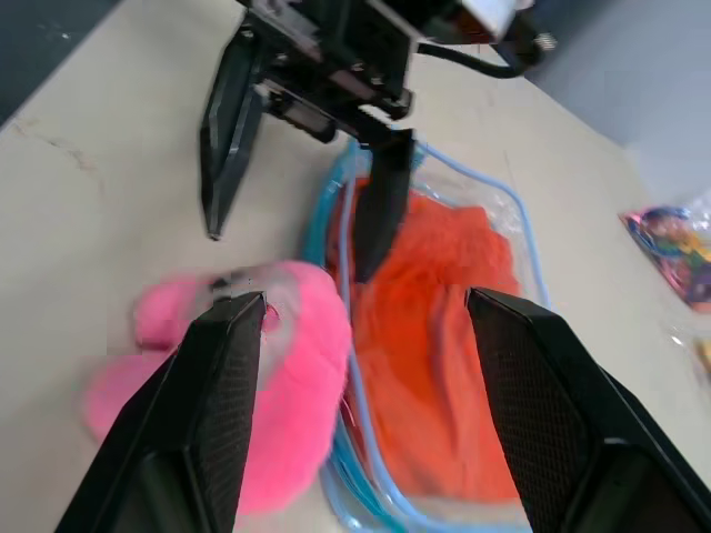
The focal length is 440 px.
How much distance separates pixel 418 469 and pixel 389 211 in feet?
0.40

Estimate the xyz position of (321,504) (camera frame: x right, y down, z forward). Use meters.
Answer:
(-0.012, 0.102, 0.188)

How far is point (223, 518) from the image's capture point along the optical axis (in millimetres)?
68

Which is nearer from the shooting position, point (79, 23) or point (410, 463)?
point (410, 463)

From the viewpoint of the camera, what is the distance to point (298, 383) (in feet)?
0.52

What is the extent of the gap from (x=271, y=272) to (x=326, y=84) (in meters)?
0.08

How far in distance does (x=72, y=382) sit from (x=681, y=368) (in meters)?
0.56

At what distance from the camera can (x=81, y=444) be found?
157 mm

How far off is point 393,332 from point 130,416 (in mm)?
185

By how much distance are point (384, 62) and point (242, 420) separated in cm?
14.1

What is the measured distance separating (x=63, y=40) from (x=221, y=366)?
269 millimetres

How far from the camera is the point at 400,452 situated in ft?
0.68

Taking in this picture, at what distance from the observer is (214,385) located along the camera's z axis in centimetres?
6.6

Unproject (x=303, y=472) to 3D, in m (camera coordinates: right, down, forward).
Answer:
(-0.016, 0.072, 0.153)

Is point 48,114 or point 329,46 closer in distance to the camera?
point 329,46

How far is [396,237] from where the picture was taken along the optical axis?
188mm

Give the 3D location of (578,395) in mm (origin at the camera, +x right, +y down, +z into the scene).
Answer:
(32, 18, 62)

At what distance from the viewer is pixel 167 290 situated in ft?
0.63

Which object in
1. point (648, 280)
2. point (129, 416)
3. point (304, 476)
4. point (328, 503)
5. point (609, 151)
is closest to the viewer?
point (129, 416)

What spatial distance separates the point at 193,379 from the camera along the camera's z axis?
6.6 cm

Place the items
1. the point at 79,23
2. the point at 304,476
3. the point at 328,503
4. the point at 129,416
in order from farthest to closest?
the point at 79,23, the point at 328,503, the point at 304,476, the point at 129,416

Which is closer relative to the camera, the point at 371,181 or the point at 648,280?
the point at 371,181

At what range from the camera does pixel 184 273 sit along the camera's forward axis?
8.33 inches
